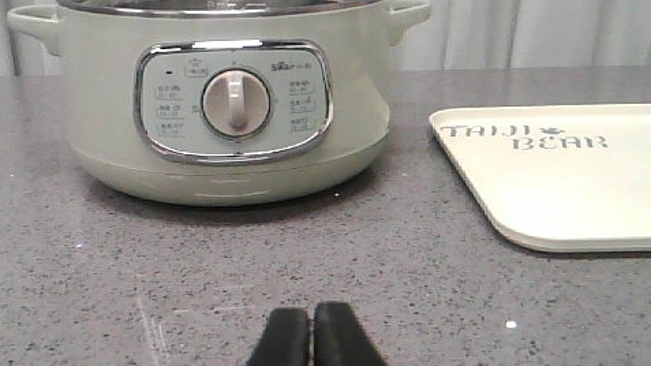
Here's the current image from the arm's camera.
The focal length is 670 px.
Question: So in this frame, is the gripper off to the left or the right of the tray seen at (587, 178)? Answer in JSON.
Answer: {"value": "left"}

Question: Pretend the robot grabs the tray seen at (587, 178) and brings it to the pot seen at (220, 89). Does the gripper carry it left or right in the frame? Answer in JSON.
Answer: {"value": "left"}

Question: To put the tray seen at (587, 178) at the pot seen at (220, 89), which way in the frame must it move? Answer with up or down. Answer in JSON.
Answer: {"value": "up"}

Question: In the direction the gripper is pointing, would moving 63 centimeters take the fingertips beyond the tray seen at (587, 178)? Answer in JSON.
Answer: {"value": true}

